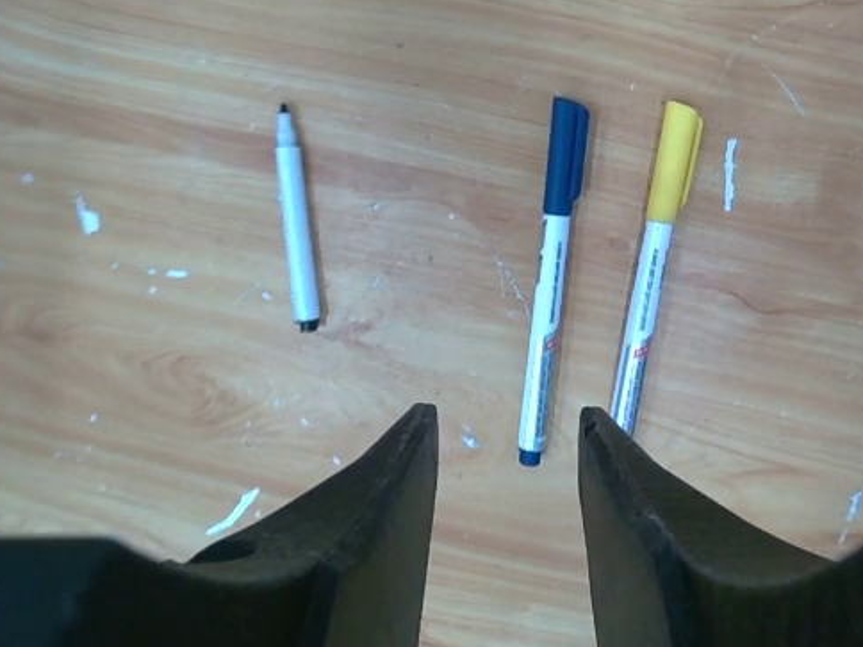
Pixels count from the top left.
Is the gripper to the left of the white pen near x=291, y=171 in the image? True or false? False.
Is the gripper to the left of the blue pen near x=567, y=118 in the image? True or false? True.
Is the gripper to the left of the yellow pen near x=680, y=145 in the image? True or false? True.
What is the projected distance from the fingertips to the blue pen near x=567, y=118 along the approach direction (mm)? 133 mm.
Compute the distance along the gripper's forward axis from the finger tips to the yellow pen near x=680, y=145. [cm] 12.5 cm.
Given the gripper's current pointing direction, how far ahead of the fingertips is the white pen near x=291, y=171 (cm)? 13.1 cm.
